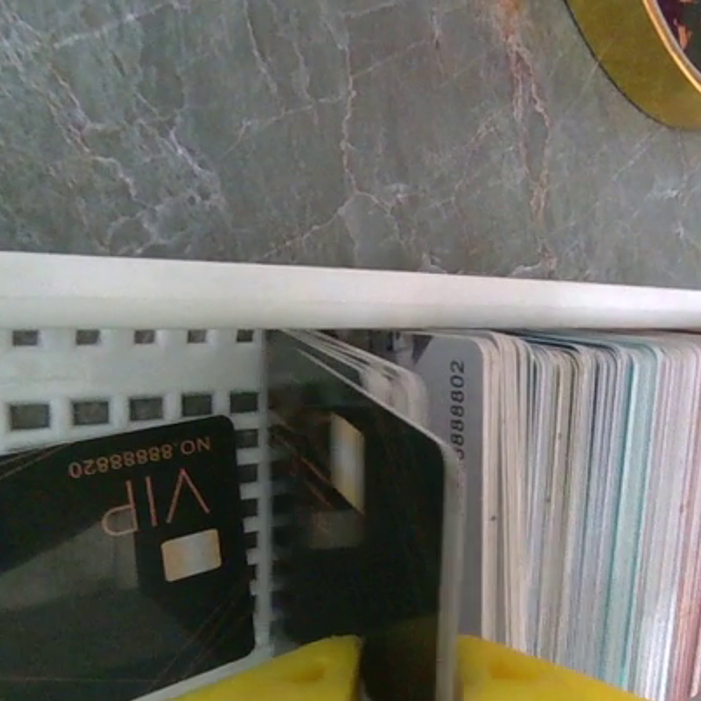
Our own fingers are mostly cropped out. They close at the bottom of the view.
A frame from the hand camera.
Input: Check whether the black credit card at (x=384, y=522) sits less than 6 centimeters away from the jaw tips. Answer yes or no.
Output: Yes.
